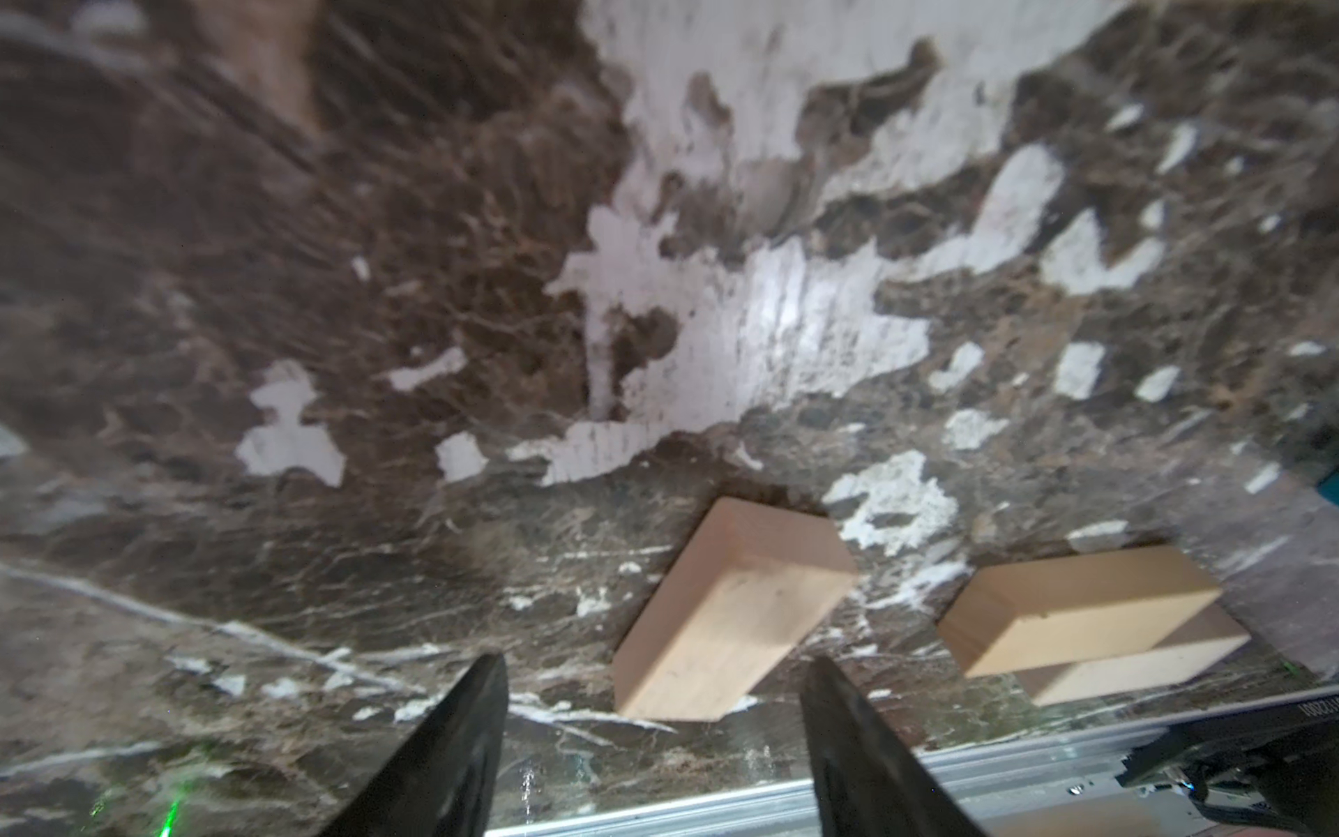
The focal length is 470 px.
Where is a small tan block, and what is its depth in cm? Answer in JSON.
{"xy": [764, 570], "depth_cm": 8.3}
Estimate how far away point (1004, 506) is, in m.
0.107
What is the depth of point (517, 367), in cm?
6.8
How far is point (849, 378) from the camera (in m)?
0.078
